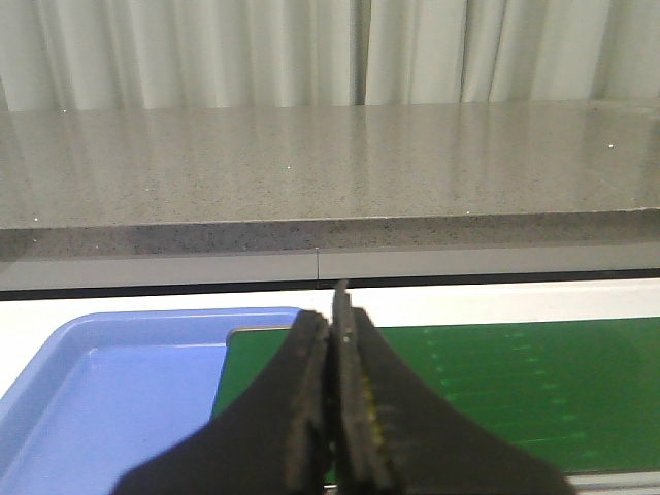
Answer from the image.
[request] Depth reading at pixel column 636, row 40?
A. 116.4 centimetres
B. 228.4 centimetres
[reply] A. 116.4 centimetres
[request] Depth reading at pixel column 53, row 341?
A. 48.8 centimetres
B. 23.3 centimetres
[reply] A. 48.8 centimetres
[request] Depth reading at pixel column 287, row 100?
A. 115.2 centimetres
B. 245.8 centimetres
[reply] A. 115.2 centimetres
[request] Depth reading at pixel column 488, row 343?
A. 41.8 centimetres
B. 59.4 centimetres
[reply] A. 41.8 centimetres
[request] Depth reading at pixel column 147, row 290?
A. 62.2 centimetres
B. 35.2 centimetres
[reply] A. 62.2 centimetres
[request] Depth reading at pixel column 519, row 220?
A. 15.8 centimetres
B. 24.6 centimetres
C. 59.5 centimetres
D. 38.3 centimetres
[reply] C. 59.5 centimetres
